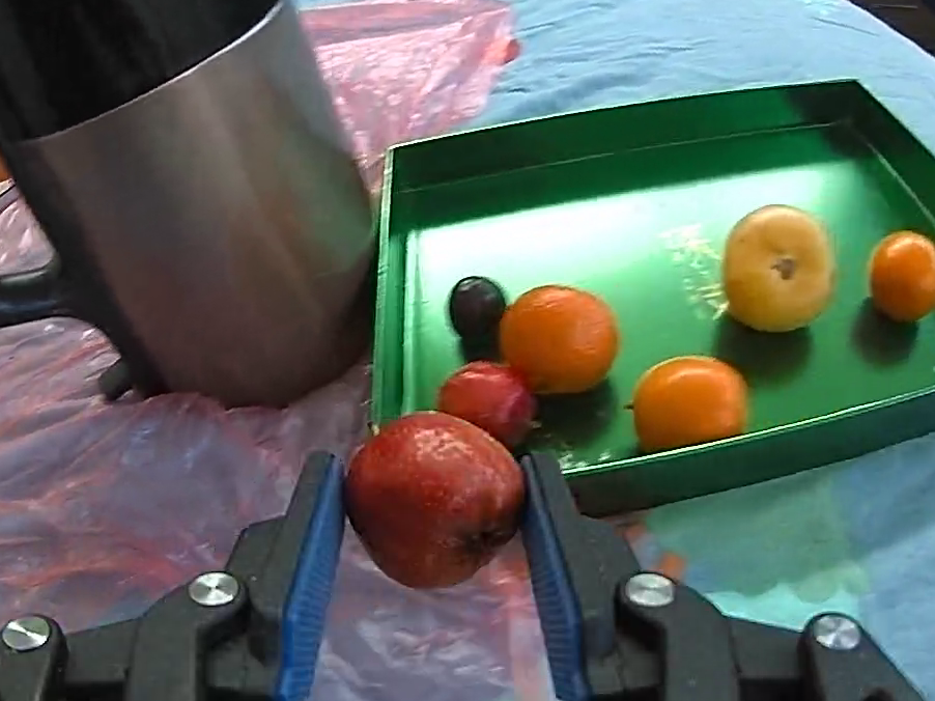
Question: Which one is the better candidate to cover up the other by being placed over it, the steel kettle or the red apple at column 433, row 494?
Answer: the steel kettle

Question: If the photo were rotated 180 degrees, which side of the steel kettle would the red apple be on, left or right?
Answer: left

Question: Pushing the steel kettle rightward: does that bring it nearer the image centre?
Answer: yes

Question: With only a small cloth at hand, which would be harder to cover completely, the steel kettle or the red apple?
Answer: the steel kettle

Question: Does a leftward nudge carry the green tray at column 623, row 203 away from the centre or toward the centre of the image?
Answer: toward the centre

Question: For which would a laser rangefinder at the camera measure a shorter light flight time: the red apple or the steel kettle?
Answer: the red apple

